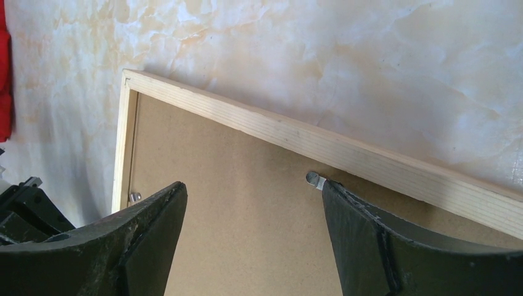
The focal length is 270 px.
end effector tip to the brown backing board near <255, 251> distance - 0.07 m
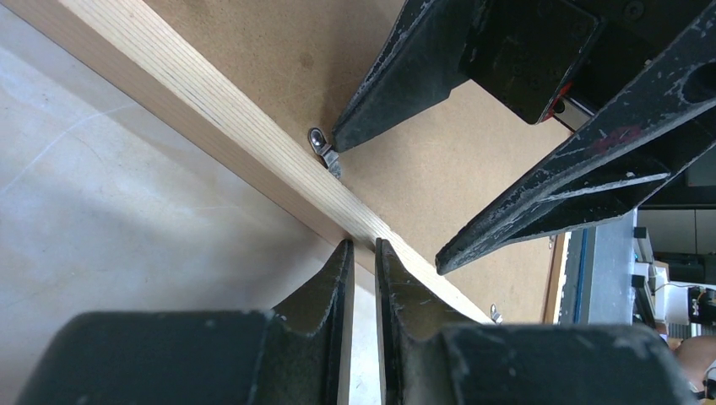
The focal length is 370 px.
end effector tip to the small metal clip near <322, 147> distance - 0.04 m
